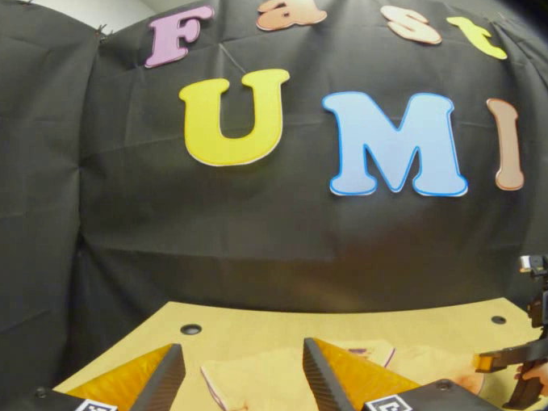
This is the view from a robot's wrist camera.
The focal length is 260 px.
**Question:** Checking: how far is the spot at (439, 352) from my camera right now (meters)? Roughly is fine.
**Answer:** 0.41 m

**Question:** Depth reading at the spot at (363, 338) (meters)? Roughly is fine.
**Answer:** 0.53 m

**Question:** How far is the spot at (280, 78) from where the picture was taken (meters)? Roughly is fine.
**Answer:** 0.74 m

